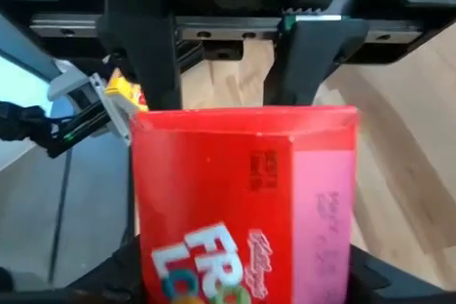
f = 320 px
[INFO] distance from fingertips to the red cereal box at pixel (245,170): 0.049 m
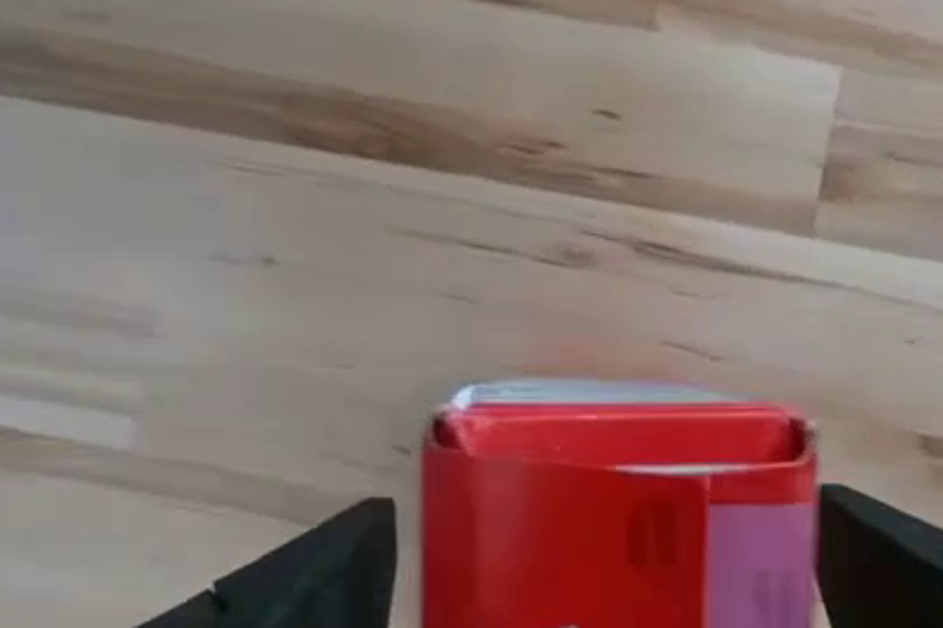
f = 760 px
[INFO] distance from fingertips to the red cereal box at pixel (619,491): 0.026 m
